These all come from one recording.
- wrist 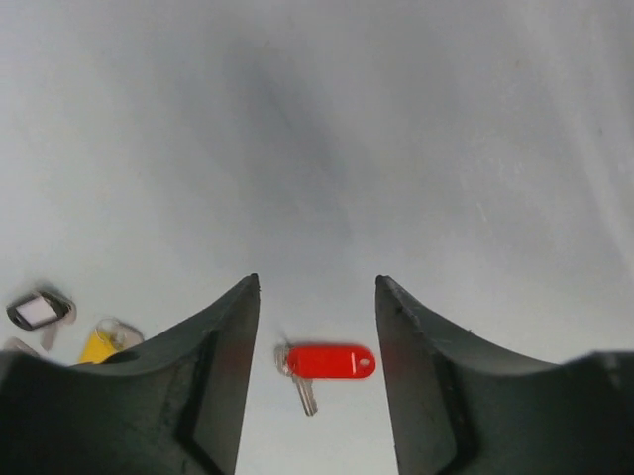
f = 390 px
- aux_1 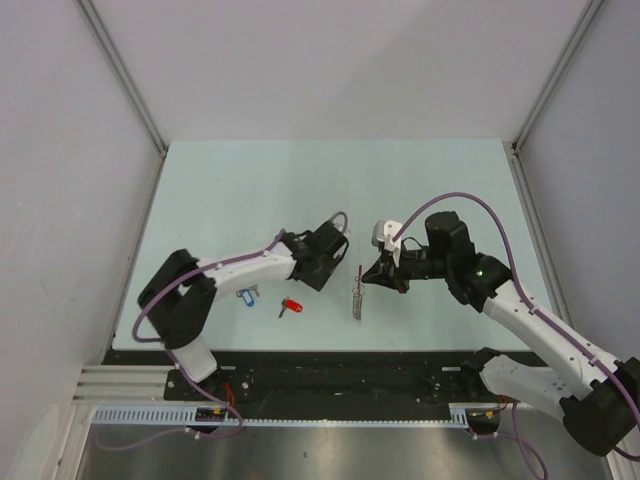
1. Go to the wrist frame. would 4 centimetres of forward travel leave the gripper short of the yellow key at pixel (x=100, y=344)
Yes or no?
no
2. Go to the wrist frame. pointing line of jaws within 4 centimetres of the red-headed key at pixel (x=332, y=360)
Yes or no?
no
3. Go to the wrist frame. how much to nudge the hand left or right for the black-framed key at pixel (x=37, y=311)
left: 17.0 centimetres
